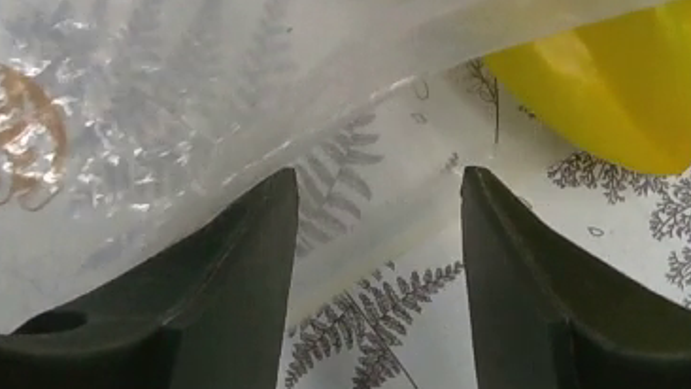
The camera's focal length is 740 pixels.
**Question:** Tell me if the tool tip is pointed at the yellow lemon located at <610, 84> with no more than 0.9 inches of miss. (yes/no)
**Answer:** no

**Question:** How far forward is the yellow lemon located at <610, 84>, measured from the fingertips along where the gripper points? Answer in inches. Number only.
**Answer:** 1.4

